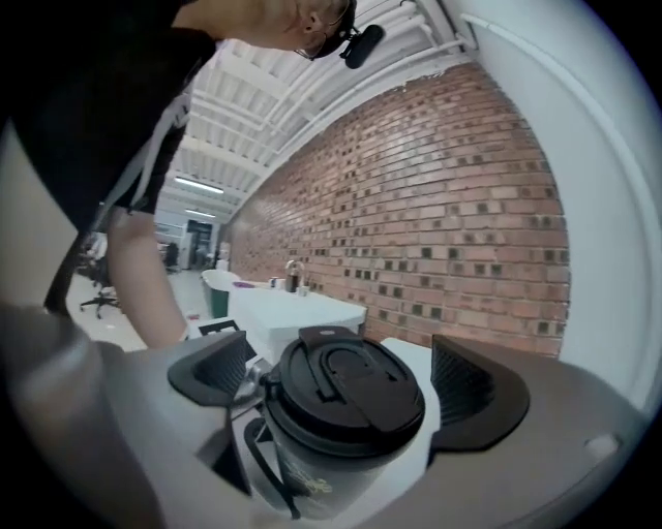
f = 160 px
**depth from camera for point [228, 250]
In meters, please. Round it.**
approximately 3.86 m

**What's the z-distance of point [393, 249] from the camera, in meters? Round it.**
approximately 0.71 m

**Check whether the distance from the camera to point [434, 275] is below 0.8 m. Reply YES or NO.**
YES

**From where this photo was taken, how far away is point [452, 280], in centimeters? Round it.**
approximately 51 cm

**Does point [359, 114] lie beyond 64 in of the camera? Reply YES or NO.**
NO

